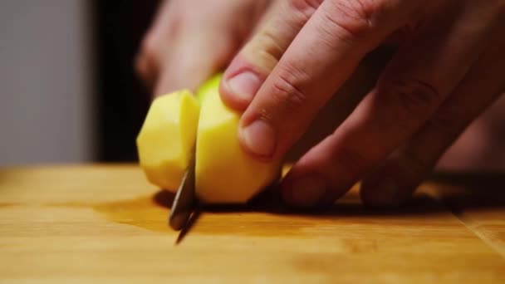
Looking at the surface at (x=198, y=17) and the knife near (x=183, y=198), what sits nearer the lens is the knife near (x=183, y=198).
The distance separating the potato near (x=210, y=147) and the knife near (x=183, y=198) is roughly 2.4 centimeters.
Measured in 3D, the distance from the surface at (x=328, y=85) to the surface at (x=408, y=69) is 3.9 centimeters.
